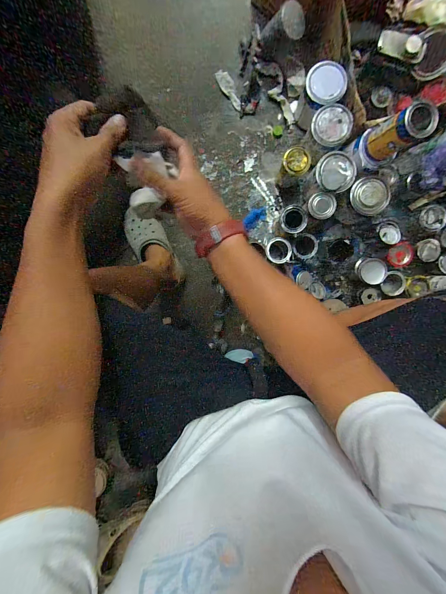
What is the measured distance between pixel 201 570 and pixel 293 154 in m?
0.798

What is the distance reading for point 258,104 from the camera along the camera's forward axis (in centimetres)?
77.8

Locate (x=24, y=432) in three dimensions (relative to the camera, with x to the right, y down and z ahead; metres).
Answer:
(-0.194, 0.133, 0.240)

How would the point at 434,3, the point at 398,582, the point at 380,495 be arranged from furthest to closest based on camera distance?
the point at 434,3
the point at 380,495
the point at 398,582

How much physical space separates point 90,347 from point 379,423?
320mm

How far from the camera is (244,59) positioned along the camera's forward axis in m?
0.747

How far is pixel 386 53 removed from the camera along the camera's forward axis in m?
0.608

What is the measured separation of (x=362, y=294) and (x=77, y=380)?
80.8 cm

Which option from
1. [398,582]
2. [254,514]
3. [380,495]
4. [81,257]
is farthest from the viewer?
[81,257]

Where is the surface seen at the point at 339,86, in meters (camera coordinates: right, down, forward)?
(0.303, -0.549, 0.639)

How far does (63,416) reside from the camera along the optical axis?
269mm

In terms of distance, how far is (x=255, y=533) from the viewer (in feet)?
0.702

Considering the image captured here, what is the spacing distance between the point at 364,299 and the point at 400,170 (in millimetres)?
410

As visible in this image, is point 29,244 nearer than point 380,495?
No

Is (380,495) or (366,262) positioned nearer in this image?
(380,495)

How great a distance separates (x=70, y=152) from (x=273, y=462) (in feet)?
1.355

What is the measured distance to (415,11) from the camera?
25.15 inches

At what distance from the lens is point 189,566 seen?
0.644 ft

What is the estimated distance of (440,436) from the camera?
0.700 feet

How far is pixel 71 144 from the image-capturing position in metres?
0.270

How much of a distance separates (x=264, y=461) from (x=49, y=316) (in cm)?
29.3

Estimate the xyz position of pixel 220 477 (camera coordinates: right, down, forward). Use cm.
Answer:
(-0.3, 20.0, 27.2)

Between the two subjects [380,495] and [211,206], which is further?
[211,206]
